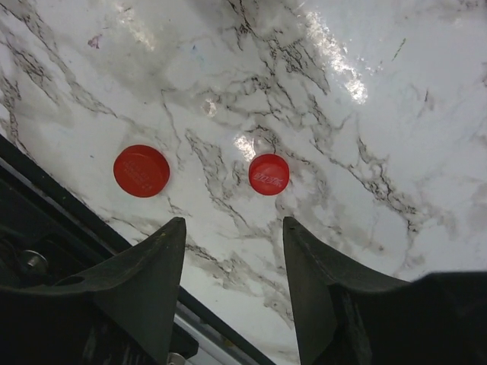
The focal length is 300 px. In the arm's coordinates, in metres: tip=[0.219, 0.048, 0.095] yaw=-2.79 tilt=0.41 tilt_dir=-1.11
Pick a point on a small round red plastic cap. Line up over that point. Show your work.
Small round red plastic cap: pixel (141, 169)
Where the gripper would land: (242, 160)
Error right in the picture ≈ -0.073 m
Error up in the picture ≈ -0.003 m
Picture right, in the arm's axes = (cos(yaw), sin(yaw)) = (cos(-2.79), sin(-2.79)) = (-0.939, -0.344)
Picture up, in the arm's axes = (-sin(yaw), cos(yaw)) = (0.344, -0.939)
Move = error right · picture right + error up · picture up = -0.073 · (-0.939, -0.344) + (-0.003) · (0.344, -0.939) = (0.068, 0.028) m
Target = tip + move = (0.219, 0.048) + (0.068, 0.028) = (0.287, 0.076) m
Length of the move = √(0.068² + 0.028²) = 0.074 m
Lined up before the move (within 0.02 m)? 0.074 ≥ 0.02, so no
